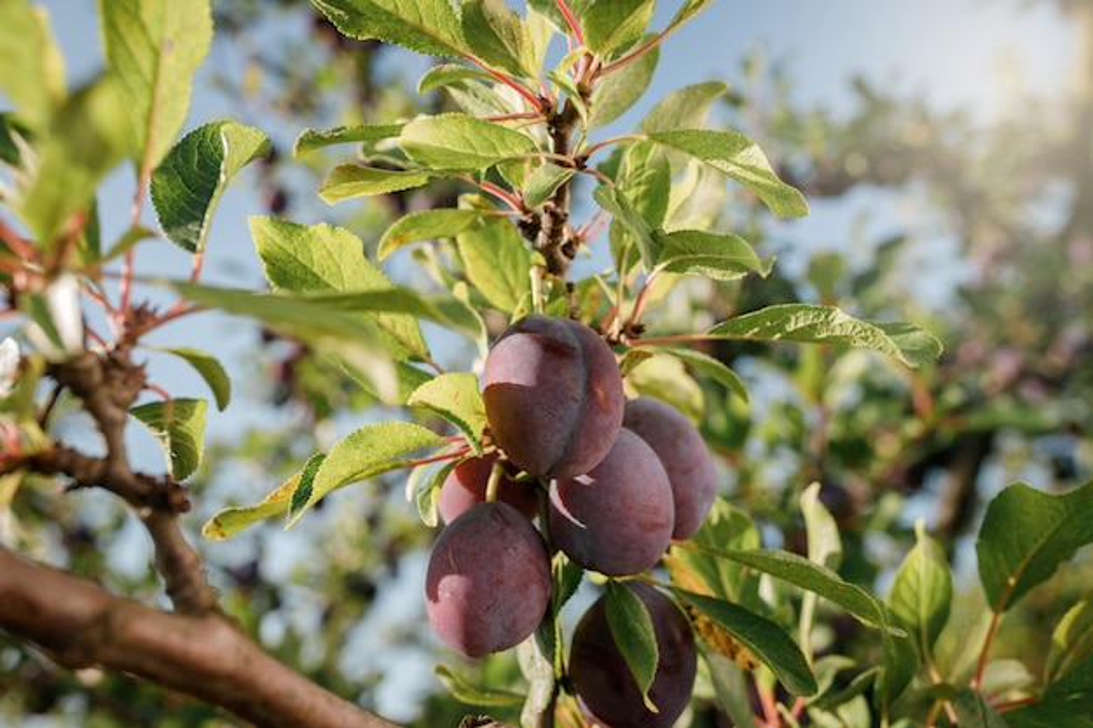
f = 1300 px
I need the width of the ripe purple plum at (552, 395). Use centimeters. No need to be exact. Digits only.
4
From this vantage point, how far off is the young leaf at (830, 330), in centimeters? No need to be exact. Digits only.
35
The young leaf at (830, 330), length end to end, in centimeters? No need to be exact. Digits only.
6
I want to know how far the ripe purple plum at (552, 395) is from the camera. Use centimeters. No need to be exact. Digits only.
34
